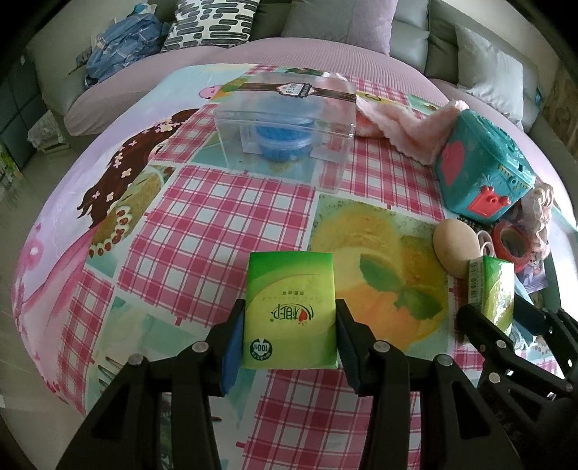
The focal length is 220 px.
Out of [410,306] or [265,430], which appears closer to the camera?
[265,430]

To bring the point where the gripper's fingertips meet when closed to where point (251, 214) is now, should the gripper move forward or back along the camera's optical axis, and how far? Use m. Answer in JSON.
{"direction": "forward", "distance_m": 0.025}

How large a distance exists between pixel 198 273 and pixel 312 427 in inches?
4.49

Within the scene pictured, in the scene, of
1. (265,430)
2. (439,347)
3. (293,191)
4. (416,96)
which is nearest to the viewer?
(265,430)

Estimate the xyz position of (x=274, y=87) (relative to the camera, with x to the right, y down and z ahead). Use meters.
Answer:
(-0.010, -0.123, 0.137)

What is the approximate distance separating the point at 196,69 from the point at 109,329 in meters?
0.480

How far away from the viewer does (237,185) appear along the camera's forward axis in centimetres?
16.9

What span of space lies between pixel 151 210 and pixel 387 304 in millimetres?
187

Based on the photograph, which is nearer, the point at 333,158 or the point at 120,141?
the point at 333,158

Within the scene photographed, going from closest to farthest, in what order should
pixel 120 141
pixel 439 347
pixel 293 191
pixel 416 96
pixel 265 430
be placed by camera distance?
pixel 265 430, pixel 439 347, pixel 293 191, pixel 120 141, pixel 416 96

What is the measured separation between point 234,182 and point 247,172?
0.015m

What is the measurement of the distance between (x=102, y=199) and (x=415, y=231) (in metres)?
0.286

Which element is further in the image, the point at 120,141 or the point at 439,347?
the point at 120,141

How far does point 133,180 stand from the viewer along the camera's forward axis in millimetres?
169

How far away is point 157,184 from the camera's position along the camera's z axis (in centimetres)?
16.7

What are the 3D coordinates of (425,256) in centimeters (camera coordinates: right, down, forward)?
(10.3, 0.6, 14.4)

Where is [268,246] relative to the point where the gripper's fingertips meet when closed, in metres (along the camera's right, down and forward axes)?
(-0.012, -0.036, 0.012)

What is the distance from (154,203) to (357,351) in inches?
6.99

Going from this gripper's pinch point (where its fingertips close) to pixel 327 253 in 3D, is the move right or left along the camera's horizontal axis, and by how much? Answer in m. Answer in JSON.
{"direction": "right", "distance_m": 0.022}

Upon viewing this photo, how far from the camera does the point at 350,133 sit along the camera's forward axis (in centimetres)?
11.8

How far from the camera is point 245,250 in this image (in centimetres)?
14.1

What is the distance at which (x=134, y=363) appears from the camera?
2.39 inches

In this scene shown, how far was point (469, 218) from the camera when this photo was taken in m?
0.165

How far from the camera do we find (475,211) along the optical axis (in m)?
0.150

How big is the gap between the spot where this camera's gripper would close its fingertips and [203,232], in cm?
7.6

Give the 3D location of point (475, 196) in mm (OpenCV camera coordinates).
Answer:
(162, -45, 136)

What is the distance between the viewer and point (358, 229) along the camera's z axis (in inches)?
6.00
